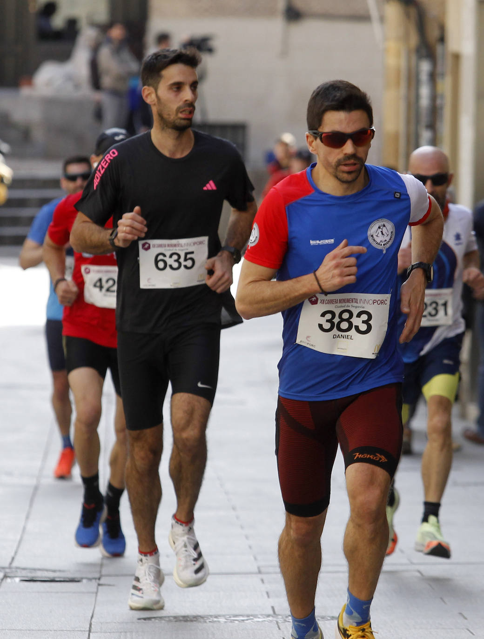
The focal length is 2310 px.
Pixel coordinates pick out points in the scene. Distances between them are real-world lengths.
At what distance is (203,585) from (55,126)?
37.8 m

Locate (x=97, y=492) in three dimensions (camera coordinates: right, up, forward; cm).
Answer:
(-73, -88, 1173)

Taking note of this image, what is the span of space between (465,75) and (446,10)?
636 centimetres

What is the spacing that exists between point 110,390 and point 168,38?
86.9 ft

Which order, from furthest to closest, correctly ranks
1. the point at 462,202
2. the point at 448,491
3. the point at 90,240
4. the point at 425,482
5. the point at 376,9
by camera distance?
the point at 376,9 → the point at 462,202 → the point at 448,491 → the point at 425,482 → the point at 90,240

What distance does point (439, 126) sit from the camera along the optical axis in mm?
27031

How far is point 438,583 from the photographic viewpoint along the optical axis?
1082cm

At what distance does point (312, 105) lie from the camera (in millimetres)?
7922

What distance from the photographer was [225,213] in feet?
32.9

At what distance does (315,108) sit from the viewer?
7867mm

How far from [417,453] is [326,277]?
9.47m

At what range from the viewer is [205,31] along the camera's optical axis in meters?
52.5

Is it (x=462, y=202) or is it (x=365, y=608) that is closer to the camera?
(x=365, y=608)

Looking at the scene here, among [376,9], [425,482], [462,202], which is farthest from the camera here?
[376,9]

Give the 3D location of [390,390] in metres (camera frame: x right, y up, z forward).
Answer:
(0.51, -0.25, 7.93)

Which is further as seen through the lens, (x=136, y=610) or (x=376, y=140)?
(x=376, y=140)

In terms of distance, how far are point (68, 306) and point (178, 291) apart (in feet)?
7.66

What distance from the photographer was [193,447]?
9.55 metres

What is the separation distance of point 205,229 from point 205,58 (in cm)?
4349

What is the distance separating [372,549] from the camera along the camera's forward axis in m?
7.47

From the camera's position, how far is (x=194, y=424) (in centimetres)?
952

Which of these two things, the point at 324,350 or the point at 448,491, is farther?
the point at 448,491

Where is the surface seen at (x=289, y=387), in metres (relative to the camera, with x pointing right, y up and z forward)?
(0.17, -0.24, 8.03)
